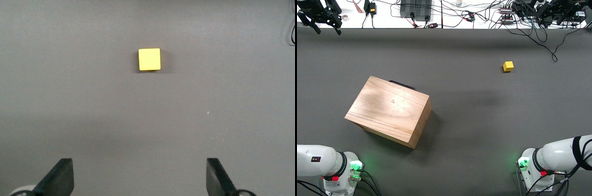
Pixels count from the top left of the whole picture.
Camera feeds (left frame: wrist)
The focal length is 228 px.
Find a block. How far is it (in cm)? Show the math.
Pixel: (150, 59)
Opposite edges: (149, 48), (150, 71)
Apparent span = √((150 − 149)² + (71 − 48)²) = 23 px
True span ≈ 5.4 cm
Distance = focal length × true span / apparent span = 228 × 5.4 / 23 = 53.5 cm
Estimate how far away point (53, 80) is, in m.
0.607
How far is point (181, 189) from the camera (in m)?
0.641
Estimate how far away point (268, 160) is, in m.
0.617
